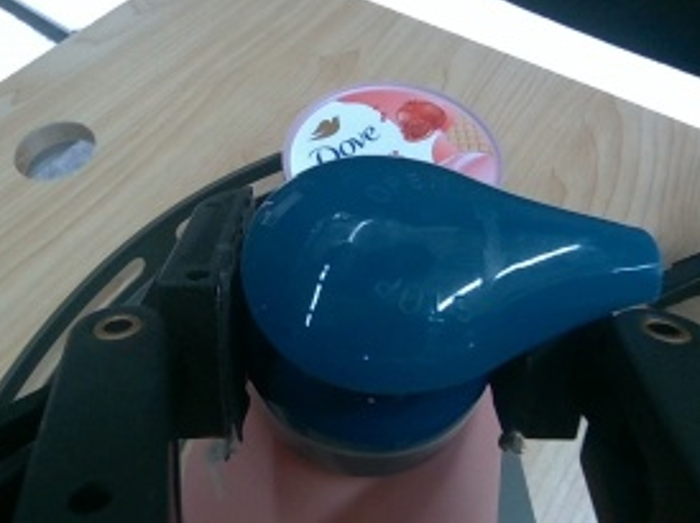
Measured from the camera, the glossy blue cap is 2.9 in away.
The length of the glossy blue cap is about 1.8 in.
